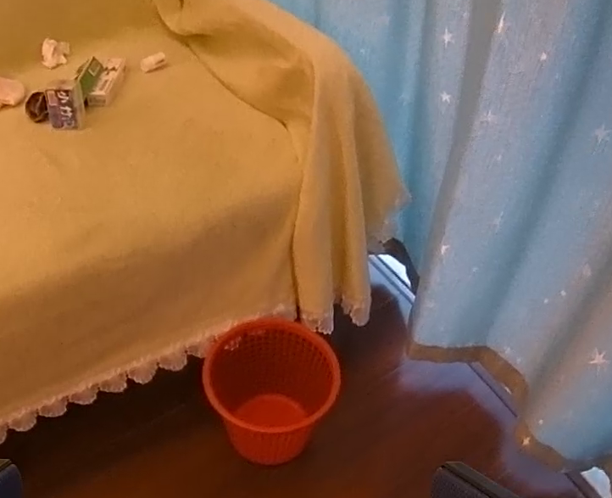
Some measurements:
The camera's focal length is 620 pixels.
The estimated depth of the point at (37, 139) from the camera is 96.9 cm.
Seen from the camera, the point at (106, 1) lies at a depth of 111.3 cm.
In this image, the depth of the point at (336, 379) is roughly 102.4 cm.
